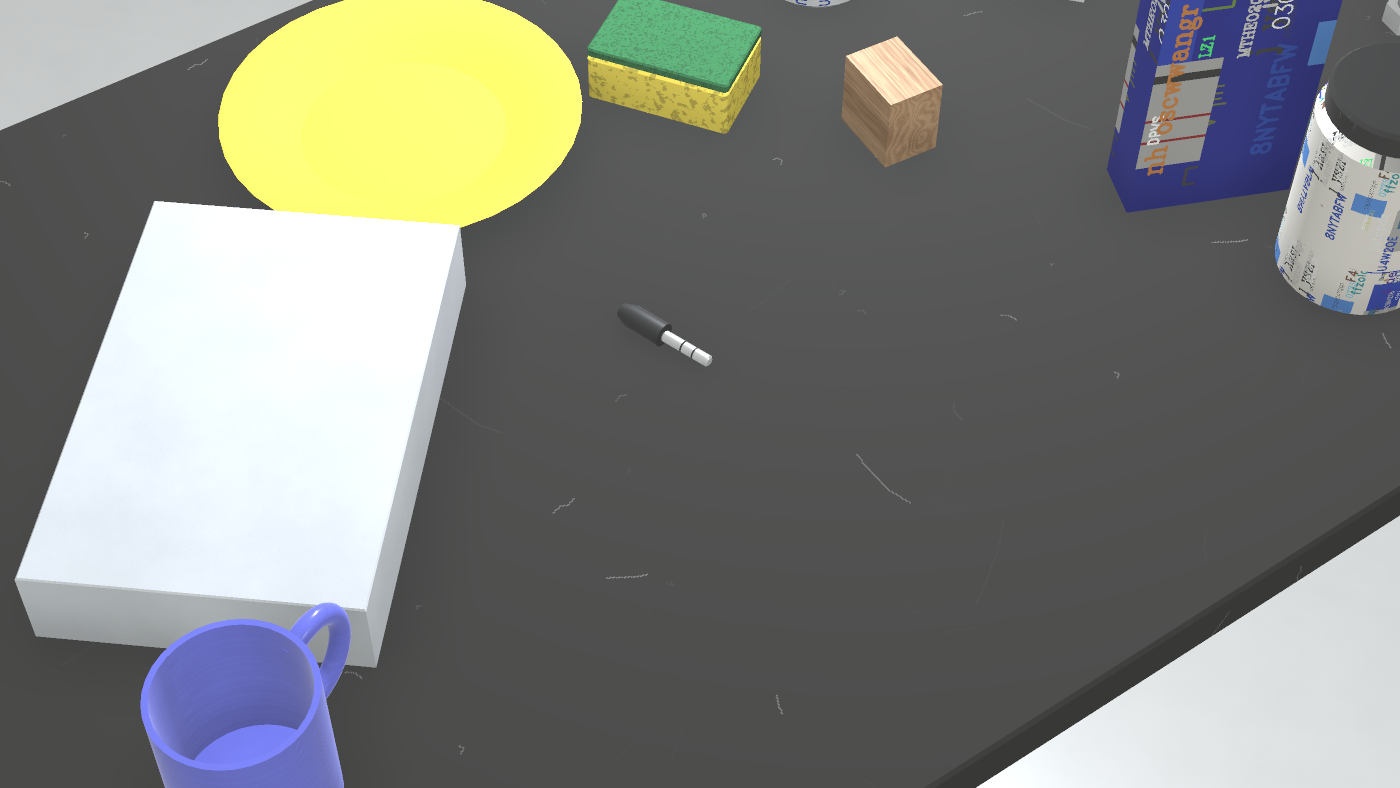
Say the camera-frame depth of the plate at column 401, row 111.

1.30 meters

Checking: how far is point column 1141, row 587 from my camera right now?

1.09 meters

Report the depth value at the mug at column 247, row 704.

1.02 meters

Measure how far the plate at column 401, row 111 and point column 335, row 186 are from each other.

0.07 meters

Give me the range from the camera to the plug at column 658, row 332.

1.18 meters

